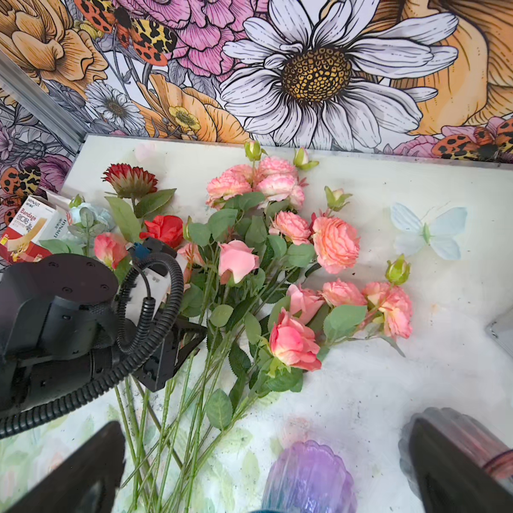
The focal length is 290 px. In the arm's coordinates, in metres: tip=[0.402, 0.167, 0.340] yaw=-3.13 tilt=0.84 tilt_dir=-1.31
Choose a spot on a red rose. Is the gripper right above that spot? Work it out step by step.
Red rose: at (166, 228)
Going straight down, the gripper lands at: (329, 393)
Offset right in the picture ≈ -0.257 m
Offset up in the picture ≈ 0.241 m
Picture right, in the arm's axes = (cos(yaw), sin(yaw)) = (cos(-3.13), sin(-3.13)) = (-1.000, -0.012)
Picture up, in the arm's axes = (-sin(yaw), cos(yaw)) = (0.012, -1.000)
Move = offset right · picture right + offset up · picture up = -0.257 · (-1.000, -0.012) + 0.241 · (0.012, -1.000) = (0.260, -0.238) m
New position = tip + move = (0.402, 0.167) + (0.260, -0.238) = (0.662, -0.071) m
Length of the move = √(0.260² + (-0.238)²) = 0.352 m
Lined up (within 0.02 m)? 0.352 ≥ 0.02, so no
